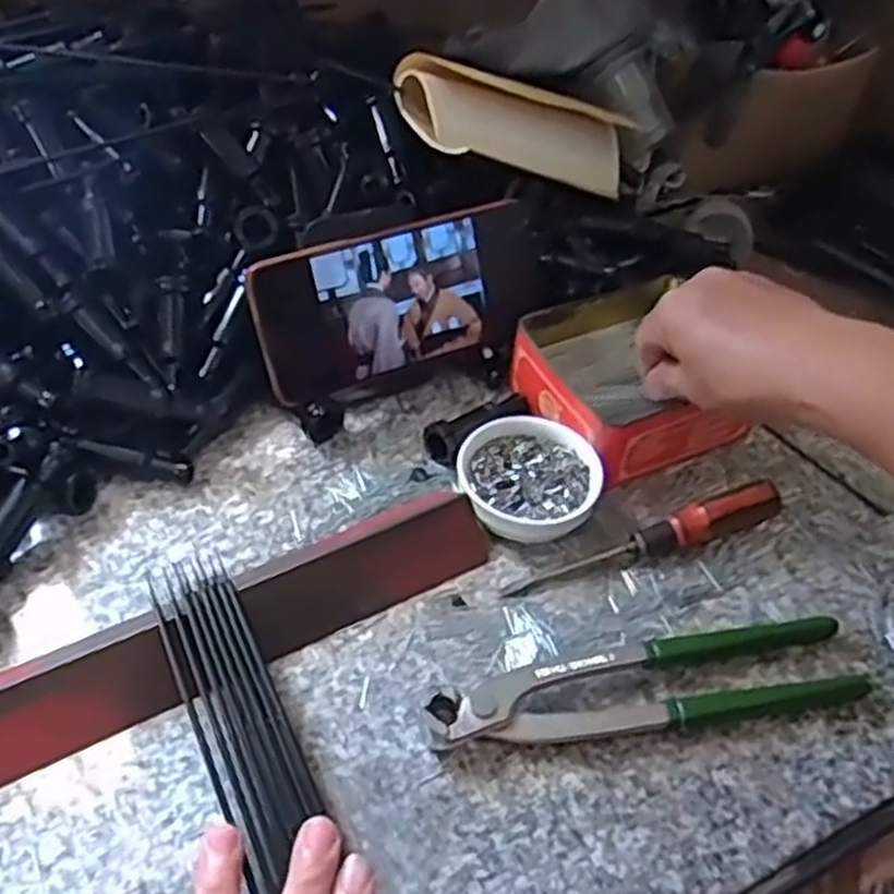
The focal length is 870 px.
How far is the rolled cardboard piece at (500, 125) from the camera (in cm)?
59.1
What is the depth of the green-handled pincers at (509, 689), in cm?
38.1
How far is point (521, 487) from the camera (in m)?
0.433
